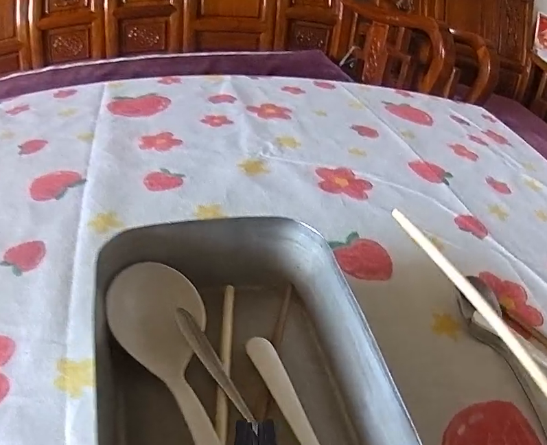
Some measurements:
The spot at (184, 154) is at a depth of 0.400 meters.
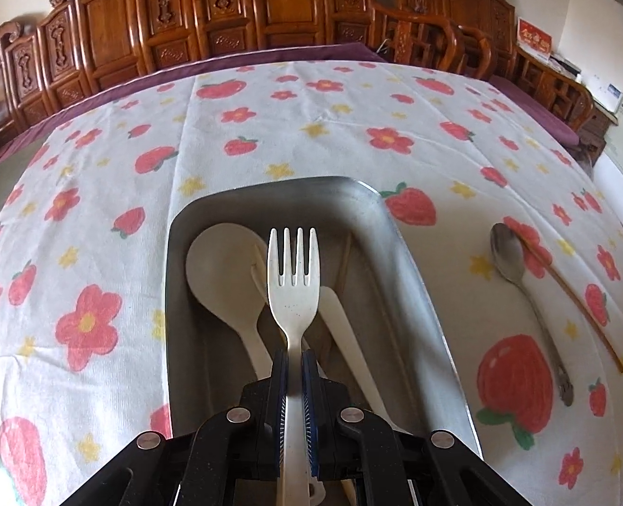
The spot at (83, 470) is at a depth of 0.101 meters.
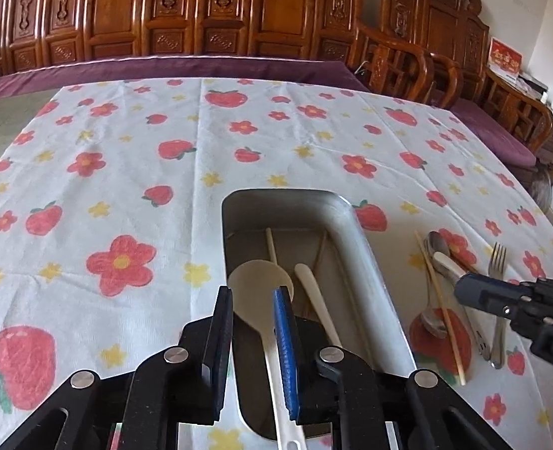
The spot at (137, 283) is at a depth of 0.251 meters.
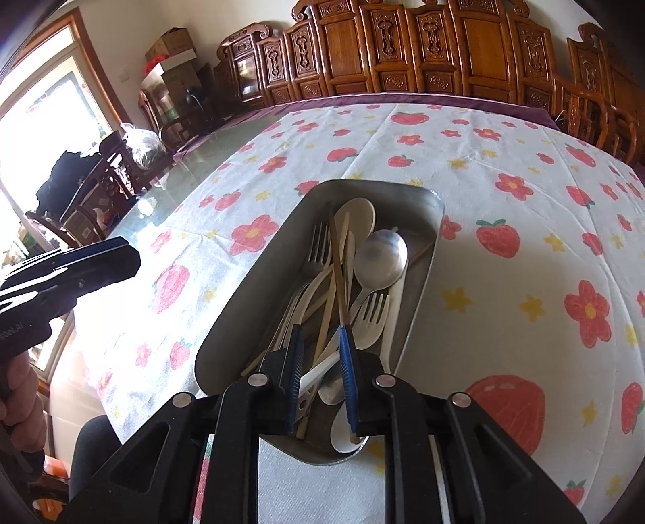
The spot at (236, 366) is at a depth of 0.174 meters.
